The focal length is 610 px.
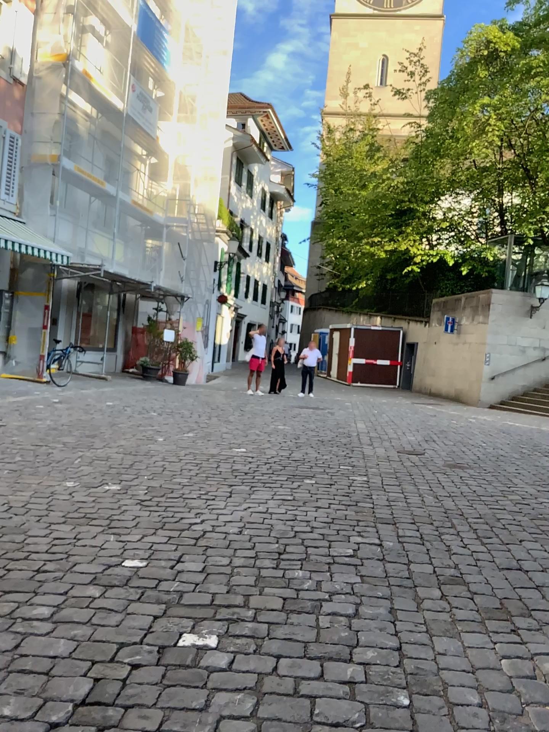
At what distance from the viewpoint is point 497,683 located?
2.27m

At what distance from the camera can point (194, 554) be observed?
336 centimetres

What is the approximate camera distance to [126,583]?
2.92 meters

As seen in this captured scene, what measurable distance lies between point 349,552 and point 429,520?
3.29 feet

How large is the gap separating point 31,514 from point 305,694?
94.7 inches

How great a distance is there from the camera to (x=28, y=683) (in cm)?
206

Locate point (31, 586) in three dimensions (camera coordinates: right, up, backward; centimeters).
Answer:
(-112, -105, -283)

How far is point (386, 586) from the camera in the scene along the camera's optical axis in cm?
310

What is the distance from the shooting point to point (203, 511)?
416cm

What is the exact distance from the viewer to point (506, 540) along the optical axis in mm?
4008

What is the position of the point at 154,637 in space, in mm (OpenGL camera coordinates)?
(-469, -1102, -2416)

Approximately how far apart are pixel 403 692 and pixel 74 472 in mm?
3436

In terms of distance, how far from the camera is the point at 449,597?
3.03 m

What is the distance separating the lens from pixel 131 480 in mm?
4789

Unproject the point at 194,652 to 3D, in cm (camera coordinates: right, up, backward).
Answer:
(-30, -112, -233)
